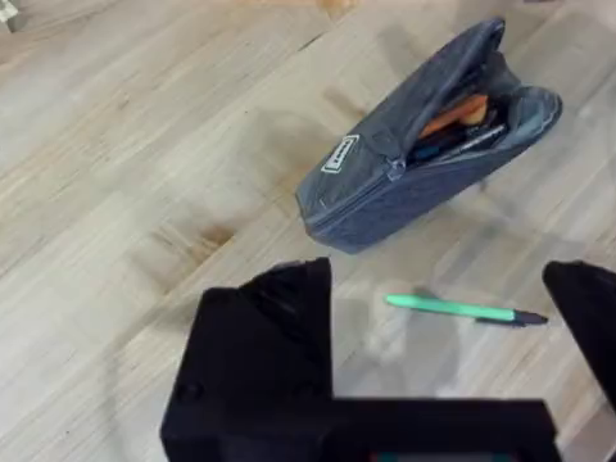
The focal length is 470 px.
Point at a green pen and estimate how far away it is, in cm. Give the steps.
Location: (465, 308)
Opposite edges: (385, 298), (546, 322)
Size in pixels = √((546 − 385)² + (322 − 298)²) = 163 px
Actual size ≈ 14.6 cm
Distance = focal length × actual size ÷ size in pixels = 470 × 14.6 ÷ 163 = 42.1 cm
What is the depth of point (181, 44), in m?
0.416
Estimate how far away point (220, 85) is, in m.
0.414
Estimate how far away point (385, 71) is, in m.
0.445
